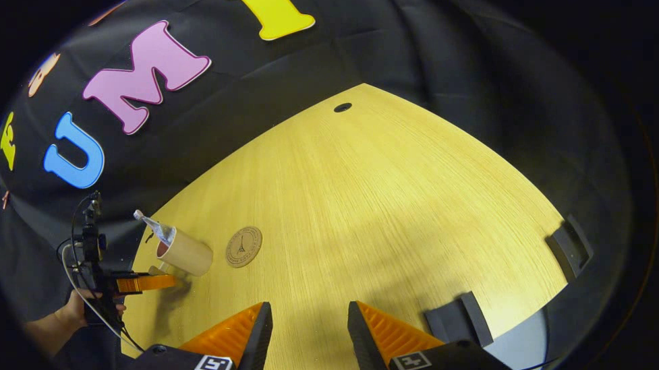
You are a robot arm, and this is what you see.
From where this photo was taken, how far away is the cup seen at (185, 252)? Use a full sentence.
The distance from the camera to the cup seen at (185, 252) is 31.2 cm.
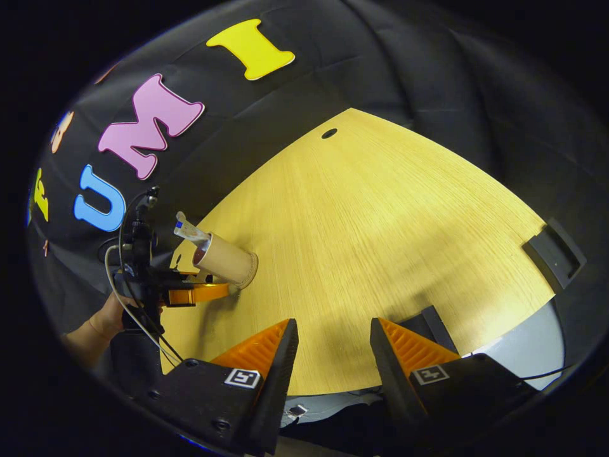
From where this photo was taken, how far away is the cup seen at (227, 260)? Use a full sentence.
The distance from the camera to the cup seen at (227, 260) is 33.9 cm.
